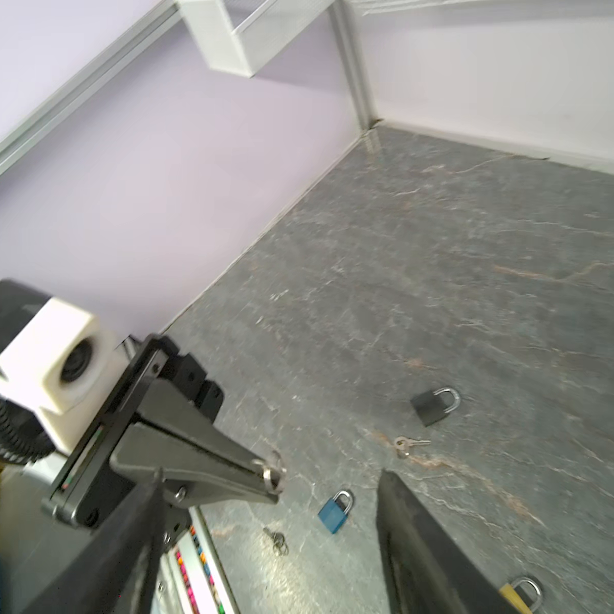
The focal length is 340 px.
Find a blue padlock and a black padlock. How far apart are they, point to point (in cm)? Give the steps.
Blue padlock: at (334, 510), depth ≈ 39.4 cm
Black padlock: at (434, 404), depth ≈ 40.6 cm
Offset in the image plane ≈ 16.3 cm
Depth offset = 40.6 - 39.4 = 1.2 cm
Total distance = sqrt(offset in the image plane^2 + depth offset^2) = sqrt(16.3^2 + 1.2^2) = 16.3 cm
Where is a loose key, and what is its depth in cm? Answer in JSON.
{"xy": [409, 444], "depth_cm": 40.2}
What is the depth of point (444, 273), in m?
0.501
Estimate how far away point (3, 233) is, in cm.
54.9
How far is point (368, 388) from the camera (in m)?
0.462
